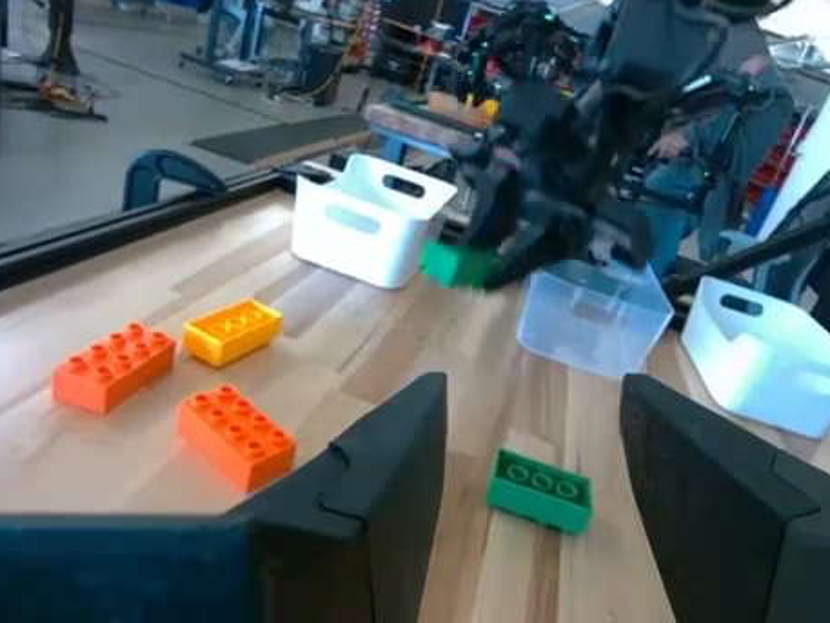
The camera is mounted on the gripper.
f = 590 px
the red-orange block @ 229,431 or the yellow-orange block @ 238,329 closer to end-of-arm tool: red-orange block
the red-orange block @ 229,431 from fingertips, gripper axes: 15.1 cm to the left, then 11.8 cm down, then 17.6 cm forward
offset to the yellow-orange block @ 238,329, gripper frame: 18.7 cm to the left, then 10.3 cm down, then 28.1 cm forward
